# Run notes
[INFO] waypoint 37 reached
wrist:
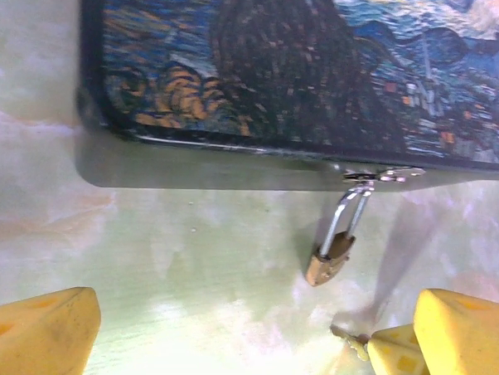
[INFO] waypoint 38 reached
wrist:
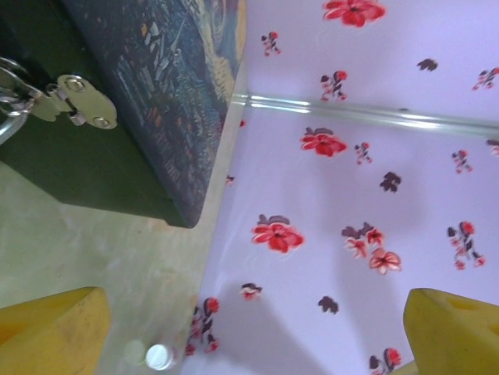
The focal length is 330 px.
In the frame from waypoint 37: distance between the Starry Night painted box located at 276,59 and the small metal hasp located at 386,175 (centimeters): 7
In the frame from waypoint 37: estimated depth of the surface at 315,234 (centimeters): 21
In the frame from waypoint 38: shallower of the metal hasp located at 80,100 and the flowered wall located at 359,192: metal hasp
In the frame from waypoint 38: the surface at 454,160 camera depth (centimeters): 81
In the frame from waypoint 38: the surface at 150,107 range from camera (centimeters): 11
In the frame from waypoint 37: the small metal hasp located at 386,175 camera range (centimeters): 14
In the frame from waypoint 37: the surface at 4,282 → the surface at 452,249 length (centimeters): 32
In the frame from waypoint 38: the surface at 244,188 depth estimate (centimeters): 80
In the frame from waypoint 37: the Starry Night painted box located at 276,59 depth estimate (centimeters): 10
